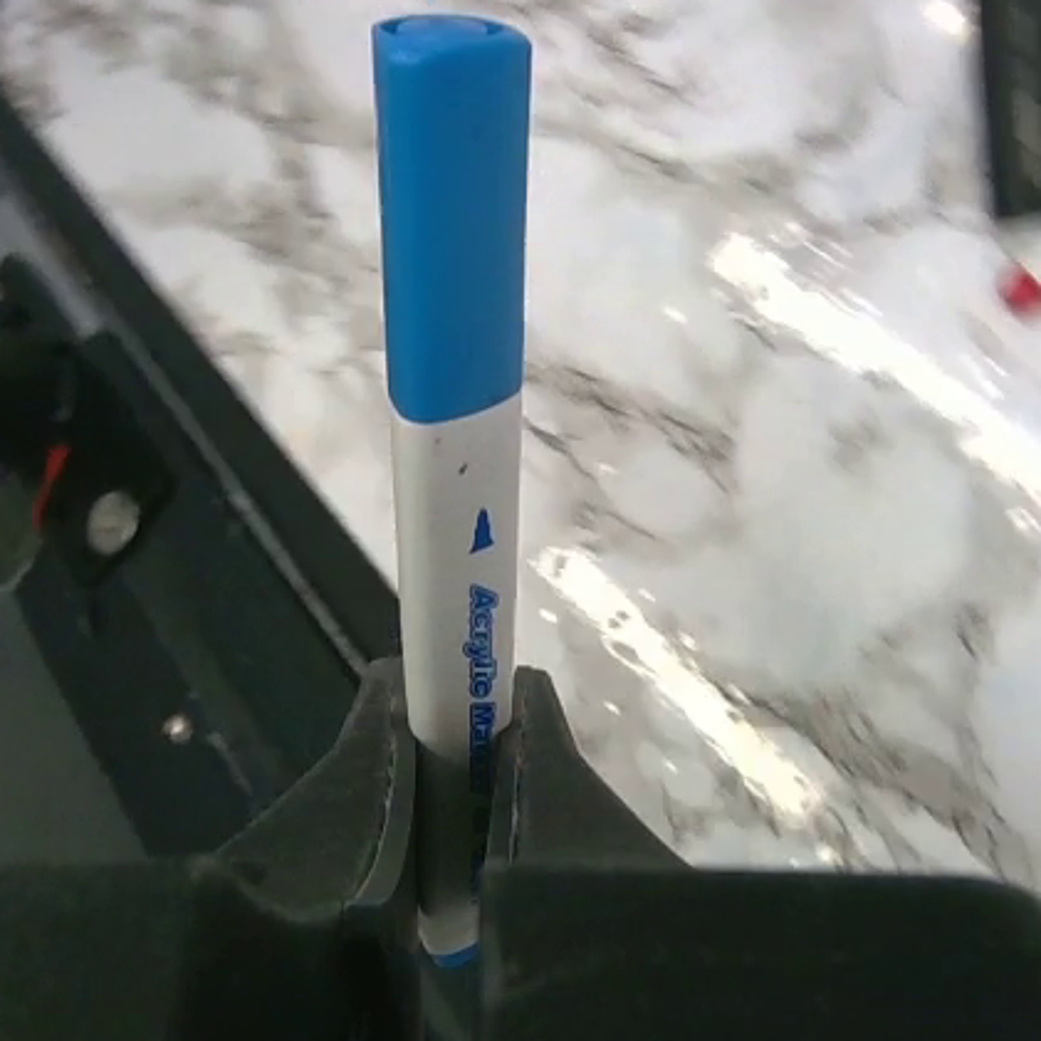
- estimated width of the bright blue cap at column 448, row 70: 11 millimeters.
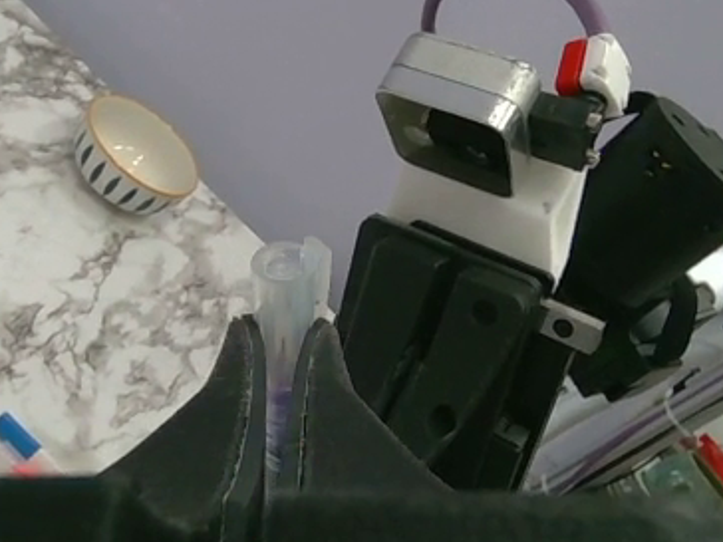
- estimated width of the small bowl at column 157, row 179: 105 millimeters.
